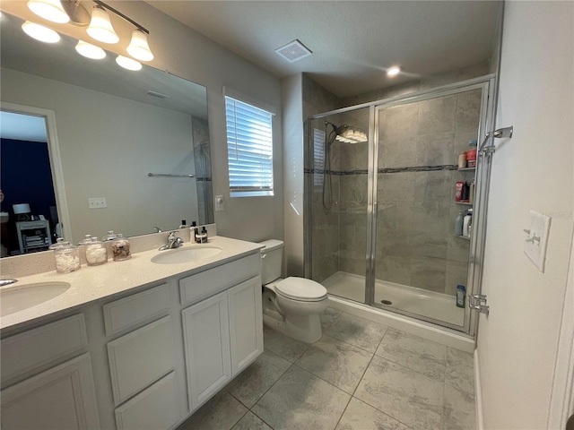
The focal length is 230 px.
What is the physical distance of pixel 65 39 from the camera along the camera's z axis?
1.17 m

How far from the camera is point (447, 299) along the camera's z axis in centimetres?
243

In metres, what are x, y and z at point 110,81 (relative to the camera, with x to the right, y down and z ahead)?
(-1.01, -0.77, 1.32)

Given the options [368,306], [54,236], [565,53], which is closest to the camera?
[565,53]

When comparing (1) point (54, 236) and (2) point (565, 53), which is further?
(1) point (54, 236)

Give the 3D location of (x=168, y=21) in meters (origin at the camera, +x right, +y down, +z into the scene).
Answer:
(-0.79, -1.30, 1.54)

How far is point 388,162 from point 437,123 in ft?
1.89

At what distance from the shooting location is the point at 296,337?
6.39 ft

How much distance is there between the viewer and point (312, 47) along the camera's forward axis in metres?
1.87

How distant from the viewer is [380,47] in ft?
6.14

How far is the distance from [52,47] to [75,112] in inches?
12.1

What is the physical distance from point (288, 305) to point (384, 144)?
2.04 meters

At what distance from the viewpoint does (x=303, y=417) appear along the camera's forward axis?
4.21 ft

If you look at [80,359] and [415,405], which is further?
[415,405]

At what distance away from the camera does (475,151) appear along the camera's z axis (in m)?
2.07

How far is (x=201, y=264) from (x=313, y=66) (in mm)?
2042

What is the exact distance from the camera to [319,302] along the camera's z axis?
180cm

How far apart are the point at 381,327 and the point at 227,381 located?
56.6 inches

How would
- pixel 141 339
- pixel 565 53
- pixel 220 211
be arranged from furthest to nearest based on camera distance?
pixel 220 211
pixel 141 339
pixel 565 53

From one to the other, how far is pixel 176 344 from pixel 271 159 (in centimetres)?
177

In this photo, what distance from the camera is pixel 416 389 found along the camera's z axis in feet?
4.77

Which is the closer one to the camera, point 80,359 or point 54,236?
point 80,359

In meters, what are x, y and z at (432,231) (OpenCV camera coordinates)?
(1.58, 0.18, 2.49)
